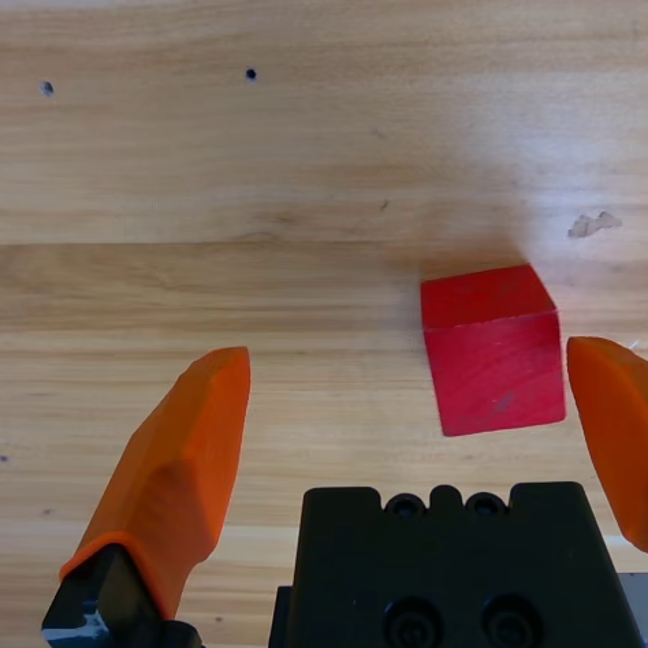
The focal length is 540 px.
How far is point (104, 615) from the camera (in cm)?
7.2
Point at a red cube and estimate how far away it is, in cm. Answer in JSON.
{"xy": [491, 321], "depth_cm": 15.6}
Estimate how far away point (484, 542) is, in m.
0.071
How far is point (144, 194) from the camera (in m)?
0.186
